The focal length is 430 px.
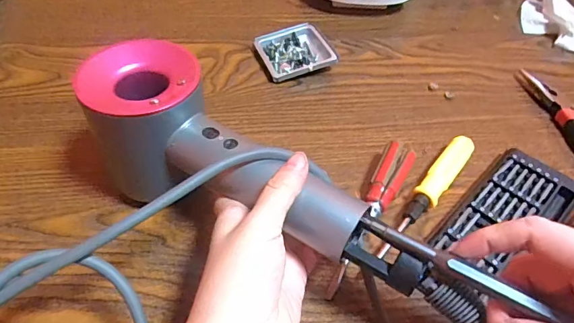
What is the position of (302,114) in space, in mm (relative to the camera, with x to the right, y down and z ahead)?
(15, -44, 404)

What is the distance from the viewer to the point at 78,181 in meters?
0.336

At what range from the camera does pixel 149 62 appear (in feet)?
0.938

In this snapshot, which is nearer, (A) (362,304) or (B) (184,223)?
(A) (362,304)

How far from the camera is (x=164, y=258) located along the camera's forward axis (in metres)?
0.301

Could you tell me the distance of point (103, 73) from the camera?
0.271 metres

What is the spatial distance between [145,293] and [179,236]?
4.6 cm

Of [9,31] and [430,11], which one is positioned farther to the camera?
[430,11]

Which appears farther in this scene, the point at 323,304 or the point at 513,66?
the point at 513,66

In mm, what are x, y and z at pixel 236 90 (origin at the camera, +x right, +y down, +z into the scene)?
(-48, -68, 419)

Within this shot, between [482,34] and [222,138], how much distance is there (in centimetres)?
38.2

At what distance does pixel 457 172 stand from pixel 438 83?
0.129 m

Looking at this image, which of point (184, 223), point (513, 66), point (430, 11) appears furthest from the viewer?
point (430, 11)

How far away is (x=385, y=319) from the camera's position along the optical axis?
272mm

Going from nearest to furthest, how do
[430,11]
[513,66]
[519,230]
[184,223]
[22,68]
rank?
[519,230] < [184,223] < [22,68] < [513,66] < [430,11]

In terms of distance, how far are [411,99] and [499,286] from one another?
0.831 ft

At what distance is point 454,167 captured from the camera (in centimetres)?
35.3

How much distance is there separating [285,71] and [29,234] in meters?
0.259

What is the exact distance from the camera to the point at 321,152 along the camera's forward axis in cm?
37.3

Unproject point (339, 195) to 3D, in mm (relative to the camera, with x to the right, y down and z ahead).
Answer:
(31, 20, 255)

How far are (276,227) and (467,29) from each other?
40.8cm

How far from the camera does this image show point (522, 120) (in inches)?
16.35

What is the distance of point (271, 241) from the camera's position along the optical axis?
0.219 meters
